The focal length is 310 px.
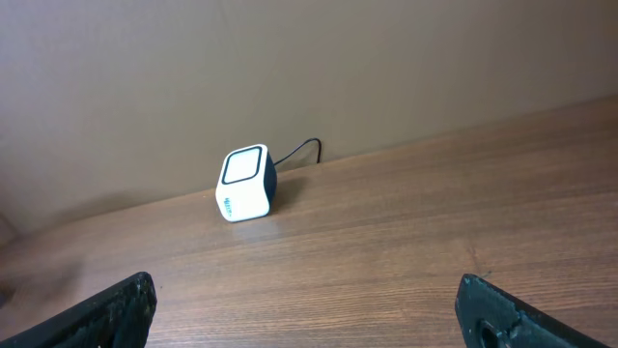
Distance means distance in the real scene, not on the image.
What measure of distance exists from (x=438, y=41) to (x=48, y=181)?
0.949 meters

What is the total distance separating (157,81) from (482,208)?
610 mm

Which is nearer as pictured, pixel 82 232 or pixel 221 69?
pixel 221 69

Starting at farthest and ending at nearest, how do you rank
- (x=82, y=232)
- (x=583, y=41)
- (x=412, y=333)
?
(x=82, y=232), (x=583, y=41), (x=412, y=333)

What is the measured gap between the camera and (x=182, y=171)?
2.356ft

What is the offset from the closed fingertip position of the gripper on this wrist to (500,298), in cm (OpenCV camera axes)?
(4.7, -0.5, -2.0)

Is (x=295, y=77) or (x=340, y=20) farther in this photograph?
(x=295, y=77)

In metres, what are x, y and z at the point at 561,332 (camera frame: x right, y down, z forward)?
(0.050, 0.031, 0.061)

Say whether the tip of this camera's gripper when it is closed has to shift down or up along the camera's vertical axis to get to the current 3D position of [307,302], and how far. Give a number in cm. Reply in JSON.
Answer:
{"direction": "down", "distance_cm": 10.3}

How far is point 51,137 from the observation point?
727 mm

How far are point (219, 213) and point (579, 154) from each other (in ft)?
1.848

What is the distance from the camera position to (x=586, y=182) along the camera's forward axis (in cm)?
36.1

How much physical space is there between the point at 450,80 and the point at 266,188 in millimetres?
368

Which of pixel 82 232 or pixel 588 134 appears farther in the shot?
pixel 82 232

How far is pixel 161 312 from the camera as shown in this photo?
0.393m

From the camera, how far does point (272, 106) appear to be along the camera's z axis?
0.615 m

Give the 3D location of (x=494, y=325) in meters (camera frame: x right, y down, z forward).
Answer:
(0.046, 0.037, 0.076)

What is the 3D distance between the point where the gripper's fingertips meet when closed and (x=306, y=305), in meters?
0.258

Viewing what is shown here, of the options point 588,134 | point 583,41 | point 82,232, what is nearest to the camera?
point 588,134

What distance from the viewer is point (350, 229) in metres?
0.421

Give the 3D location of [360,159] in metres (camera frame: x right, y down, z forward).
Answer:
(0.104, -0.025, 0.599)

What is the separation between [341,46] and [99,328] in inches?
21.61

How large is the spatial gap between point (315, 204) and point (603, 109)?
47.3 centimetres

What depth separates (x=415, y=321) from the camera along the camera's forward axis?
27.6 cm

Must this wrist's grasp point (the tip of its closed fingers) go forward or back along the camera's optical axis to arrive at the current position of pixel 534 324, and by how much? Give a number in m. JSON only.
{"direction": "back", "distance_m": 0.031}

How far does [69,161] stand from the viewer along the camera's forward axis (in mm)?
754

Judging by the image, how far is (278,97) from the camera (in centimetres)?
60.4
